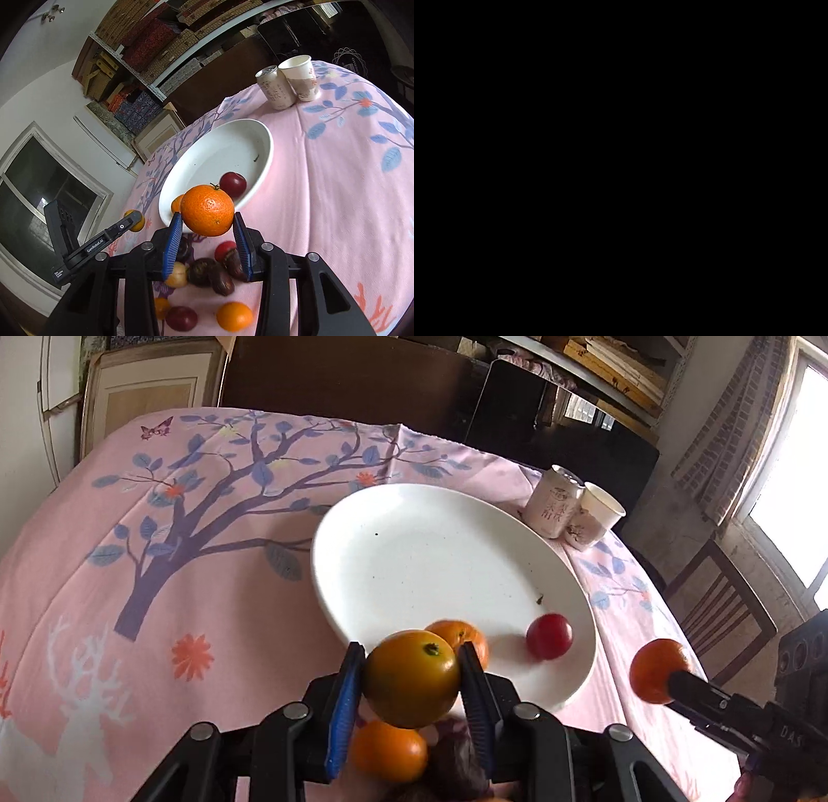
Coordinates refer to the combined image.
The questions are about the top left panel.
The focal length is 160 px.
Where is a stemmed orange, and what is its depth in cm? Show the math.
Location: (207, 211)
Edges: (181, 210), (234, 210)
Span in pixels = 234 - 181 = 53 px
Physical span ≈ 4.0 cm
Depth = focal length * physical span / span in pixels = 160 * 4.0 / 53 = 12.1 cm
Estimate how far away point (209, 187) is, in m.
0.126
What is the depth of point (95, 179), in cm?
118.5
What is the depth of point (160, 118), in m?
1.235
